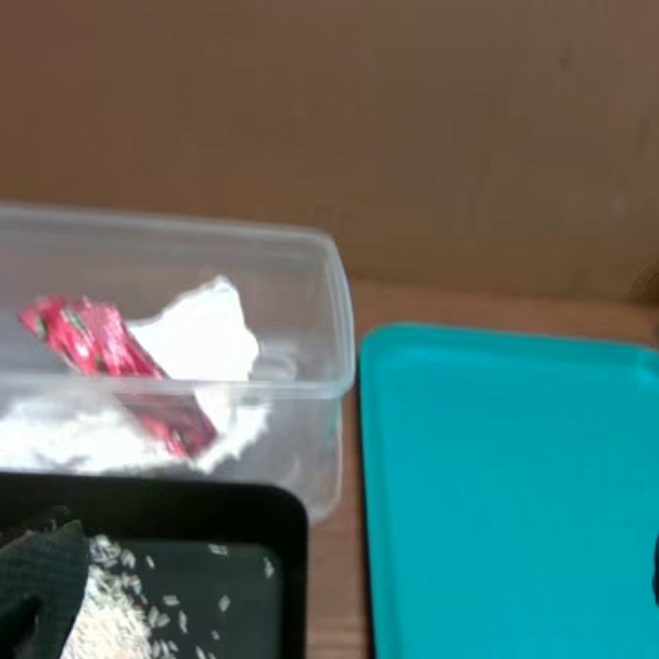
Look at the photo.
Of the black tray located at (163, 518) and the teal tray located at (550, 442), the manipulator's fingertips sit nearer to the black tray.
Distance from the fingertips to the crinkled red wrapper located at (77, 326): 32.7 centimeters.
